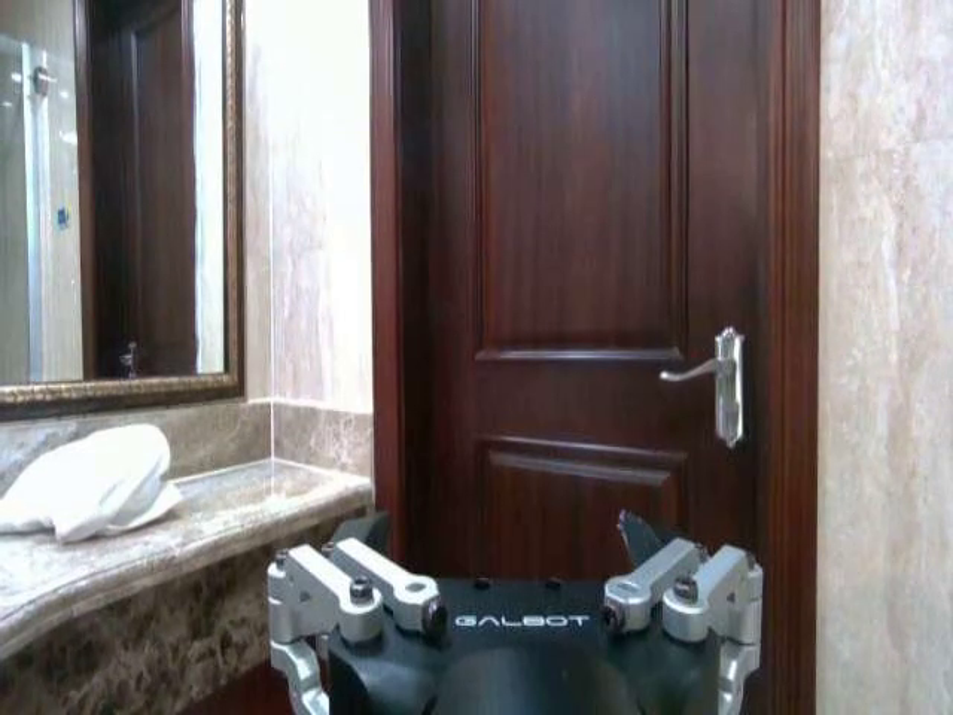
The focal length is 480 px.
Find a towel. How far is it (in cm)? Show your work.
Position in the image: (96, 481)
Edge pixels: (73, 443), (97, 535)
Size in the image = √((97 - 73)² + (535 - 443)²) = 95 px
True size ≈ 15.6 cm
Depth = focal length × true size / size in the image = 480 × 15.6 / 95 = 78.8 cm
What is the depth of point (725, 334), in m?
0.775
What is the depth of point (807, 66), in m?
0.633
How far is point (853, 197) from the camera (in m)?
0.622
